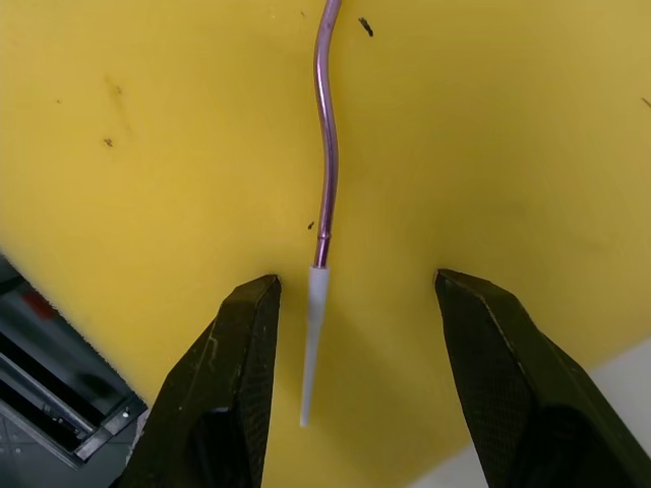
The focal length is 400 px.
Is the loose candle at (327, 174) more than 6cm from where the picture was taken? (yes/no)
yes
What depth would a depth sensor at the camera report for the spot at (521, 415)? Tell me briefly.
That's 6.1cm.
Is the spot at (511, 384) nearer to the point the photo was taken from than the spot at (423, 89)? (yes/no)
yes
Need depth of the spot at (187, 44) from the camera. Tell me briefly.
8.6cm.
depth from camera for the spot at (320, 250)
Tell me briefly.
The camera is 9.6cm from the spot at (320, 250).
